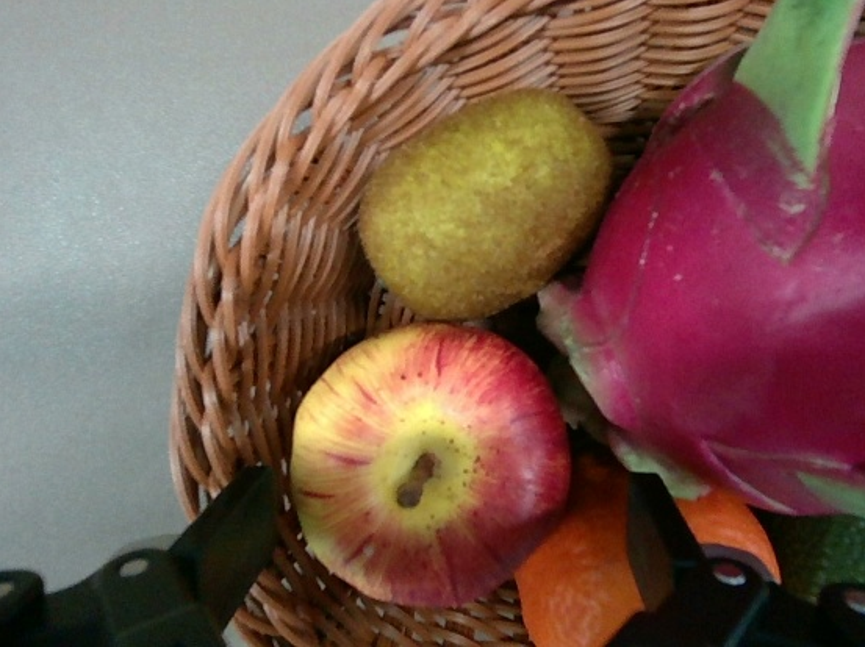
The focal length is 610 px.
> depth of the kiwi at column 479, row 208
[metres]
0.137 metres
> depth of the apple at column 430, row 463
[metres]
0.141 metres
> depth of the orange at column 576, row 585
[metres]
0.149 metres
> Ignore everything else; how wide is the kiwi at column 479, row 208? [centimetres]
6.4 centimetres
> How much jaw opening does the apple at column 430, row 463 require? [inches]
2.6 inches
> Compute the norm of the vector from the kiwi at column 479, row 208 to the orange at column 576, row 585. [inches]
3.8 inches
